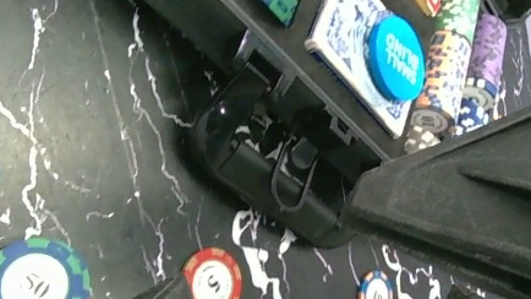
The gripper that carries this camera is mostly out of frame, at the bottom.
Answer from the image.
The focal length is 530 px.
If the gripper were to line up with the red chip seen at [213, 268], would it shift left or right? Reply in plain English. Going by the photo, left.
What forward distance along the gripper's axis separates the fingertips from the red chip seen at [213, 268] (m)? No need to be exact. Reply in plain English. Approx. 0.09 m.
